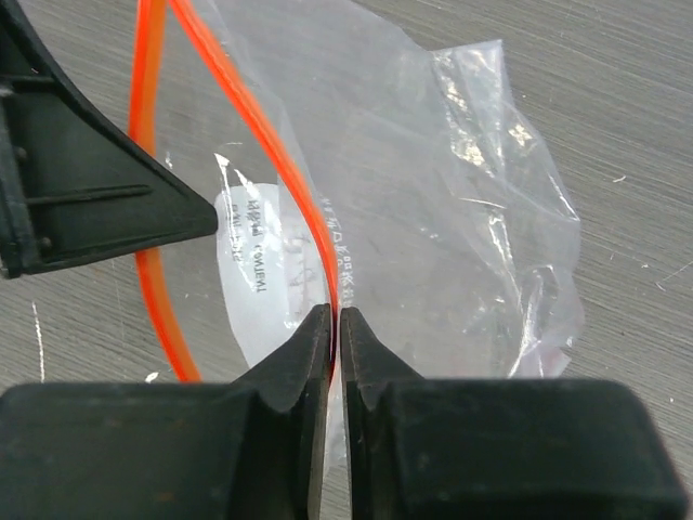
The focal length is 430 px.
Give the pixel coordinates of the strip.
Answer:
(309, 211)

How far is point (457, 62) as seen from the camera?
0.359m

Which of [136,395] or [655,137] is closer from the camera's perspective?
[136,395]

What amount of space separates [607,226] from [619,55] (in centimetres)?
16.8

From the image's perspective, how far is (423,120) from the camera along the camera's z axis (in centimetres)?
34.1

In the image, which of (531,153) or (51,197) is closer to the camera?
(51,197)

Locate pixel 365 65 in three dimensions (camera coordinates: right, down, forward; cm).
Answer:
(2.1, -16.7, 35.4)

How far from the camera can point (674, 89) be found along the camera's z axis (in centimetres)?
36.7

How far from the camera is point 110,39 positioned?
34.7 centimetres

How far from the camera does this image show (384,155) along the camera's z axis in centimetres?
33.1

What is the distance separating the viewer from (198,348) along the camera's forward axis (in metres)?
0.283

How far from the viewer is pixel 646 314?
0.308 metres

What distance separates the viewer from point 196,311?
0.949 feet

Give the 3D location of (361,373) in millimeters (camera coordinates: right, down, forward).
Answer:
(4, 22, 87)

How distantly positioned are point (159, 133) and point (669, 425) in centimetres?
35.4

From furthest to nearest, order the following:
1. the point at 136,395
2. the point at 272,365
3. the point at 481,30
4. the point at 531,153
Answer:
the point at 481,30
the point at 531,153
the point at 272,365
the point at 136,395

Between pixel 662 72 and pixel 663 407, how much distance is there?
28.7 centimetres

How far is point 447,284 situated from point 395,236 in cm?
5.1
